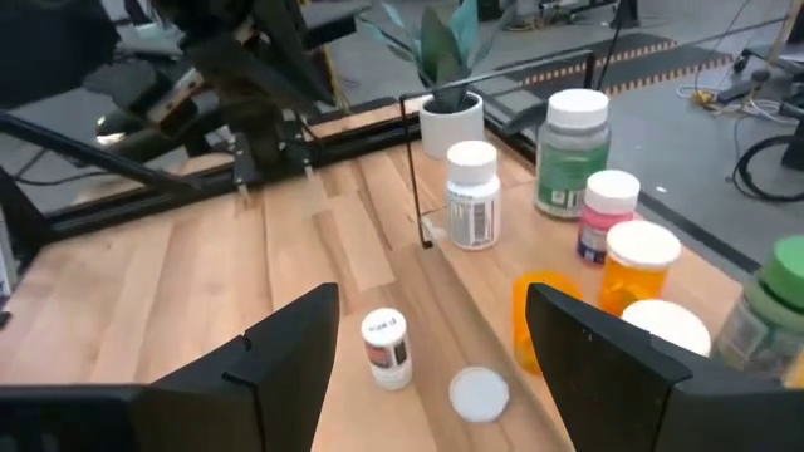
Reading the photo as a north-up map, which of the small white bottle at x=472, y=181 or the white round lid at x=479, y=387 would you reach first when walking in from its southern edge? the white round lid
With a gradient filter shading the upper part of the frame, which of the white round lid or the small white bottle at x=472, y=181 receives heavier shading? the small white bottle
